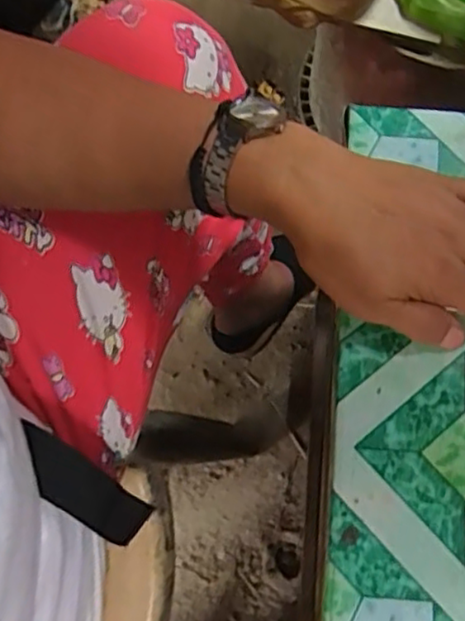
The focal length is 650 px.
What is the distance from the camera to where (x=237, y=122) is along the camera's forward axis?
0.33 m

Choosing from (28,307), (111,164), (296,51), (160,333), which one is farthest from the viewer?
(296,51)

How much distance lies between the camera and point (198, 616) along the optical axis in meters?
0.90

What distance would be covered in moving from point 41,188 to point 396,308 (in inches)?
8.11

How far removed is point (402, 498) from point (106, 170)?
231mm

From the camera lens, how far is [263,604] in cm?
89.0

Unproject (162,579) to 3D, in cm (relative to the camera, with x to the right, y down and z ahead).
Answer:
(-5.3, 20.8, 54.2)

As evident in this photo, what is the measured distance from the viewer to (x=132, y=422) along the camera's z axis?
502 mm

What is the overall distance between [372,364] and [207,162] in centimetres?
13.9

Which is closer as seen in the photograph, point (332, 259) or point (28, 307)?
point (332, 259)

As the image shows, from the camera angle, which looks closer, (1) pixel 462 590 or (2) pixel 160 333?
(1) pixel 462 590

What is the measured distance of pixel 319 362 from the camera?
885 mm

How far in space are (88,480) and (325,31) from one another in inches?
19.58

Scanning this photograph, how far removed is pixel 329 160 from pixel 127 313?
0.633 ft

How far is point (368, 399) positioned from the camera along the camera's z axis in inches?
13.79

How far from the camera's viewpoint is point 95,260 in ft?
1.41

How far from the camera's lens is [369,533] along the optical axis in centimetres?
33.8

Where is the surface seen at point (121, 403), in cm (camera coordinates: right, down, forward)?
(-7.7, 6.4, 48.5)

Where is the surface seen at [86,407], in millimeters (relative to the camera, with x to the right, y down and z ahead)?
(-97, 63, 461)

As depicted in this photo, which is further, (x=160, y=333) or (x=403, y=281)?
(x=160, y=333)

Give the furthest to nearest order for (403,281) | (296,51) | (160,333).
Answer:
(296,51) → (160,333) → (403,281)

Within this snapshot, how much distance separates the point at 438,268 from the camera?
325 mm

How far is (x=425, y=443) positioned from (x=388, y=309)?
77mm
